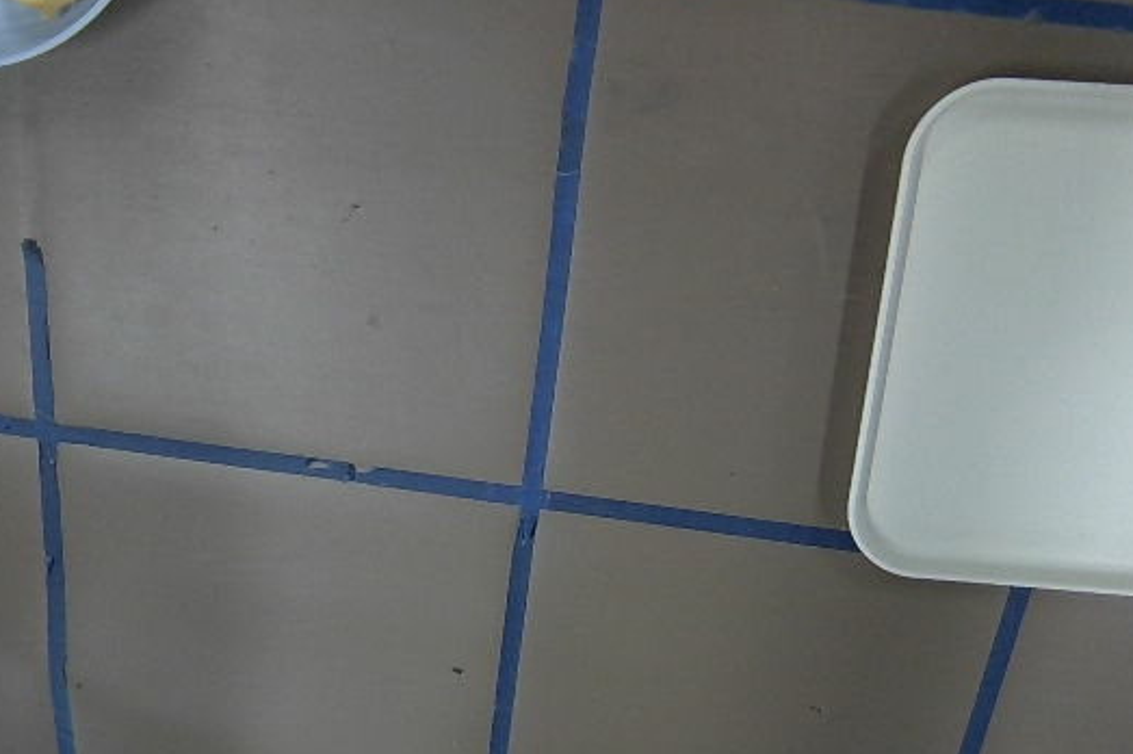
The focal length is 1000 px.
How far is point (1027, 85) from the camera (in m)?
0.401
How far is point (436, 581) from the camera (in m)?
0.508
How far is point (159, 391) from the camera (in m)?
0.488
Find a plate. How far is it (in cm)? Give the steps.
Location: (1047, 438)
Edge pixels: (1038, 586), (1069, 84)
Apparent span = √((1069 - 1038)² + (586 - 84)²) = 503 px
Physical span ≈ 22.5 cm
Depth = focal length · physical span / apparent span = 1000 · 22.5 / 503 = 44.7 cm
